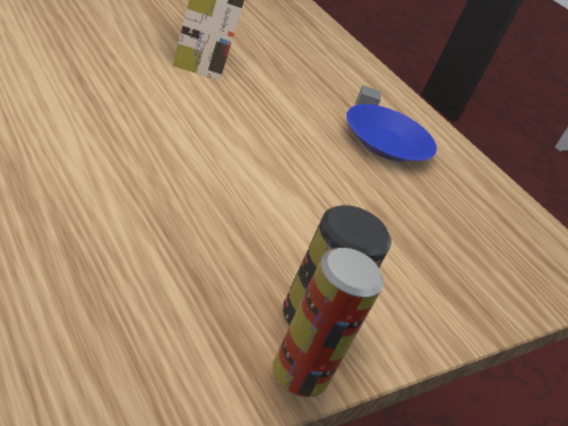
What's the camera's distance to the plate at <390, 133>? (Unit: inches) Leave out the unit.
40.2

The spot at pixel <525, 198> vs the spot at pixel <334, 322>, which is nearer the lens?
spot at pixel <334, 322>

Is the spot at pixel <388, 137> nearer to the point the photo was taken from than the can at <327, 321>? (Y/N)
N.

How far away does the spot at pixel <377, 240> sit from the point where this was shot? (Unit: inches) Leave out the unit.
23.1

